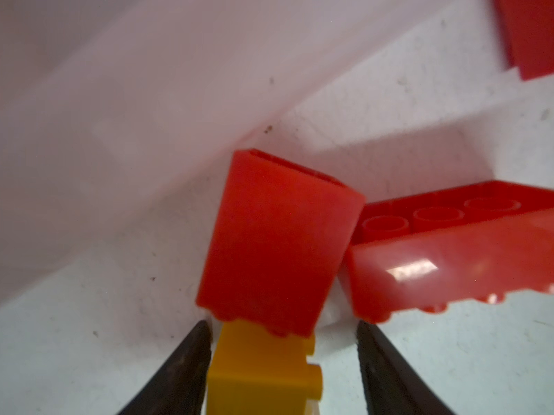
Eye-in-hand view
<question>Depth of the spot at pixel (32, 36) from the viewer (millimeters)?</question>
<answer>Around 70 millimeters.</answer>
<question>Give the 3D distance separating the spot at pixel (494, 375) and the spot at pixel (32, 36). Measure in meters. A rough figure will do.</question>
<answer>Around 0.21 meters.</answer>
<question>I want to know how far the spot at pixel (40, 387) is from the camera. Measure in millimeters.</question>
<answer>Around 107 millimeters.</answer>
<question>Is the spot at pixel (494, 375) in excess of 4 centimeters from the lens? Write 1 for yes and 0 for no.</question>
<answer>1</answer>
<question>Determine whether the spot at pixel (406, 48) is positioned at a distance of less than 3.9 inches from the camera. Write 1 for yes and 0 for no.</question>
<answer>1</answer>
